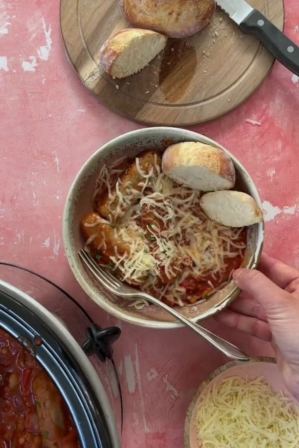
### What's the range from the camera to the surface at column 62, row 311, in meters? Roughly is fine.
0.72 m

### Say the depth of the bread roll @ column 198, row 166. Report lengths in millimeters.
675 mm

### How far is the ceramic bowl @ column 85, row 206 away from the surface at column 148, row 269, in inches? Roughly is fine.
3 in

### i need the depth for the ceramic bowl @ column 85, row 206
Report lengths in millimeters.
720 mm

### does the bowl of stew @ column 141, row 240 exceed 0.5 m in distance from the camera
yes

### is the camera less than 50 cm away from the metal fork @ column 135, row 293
no

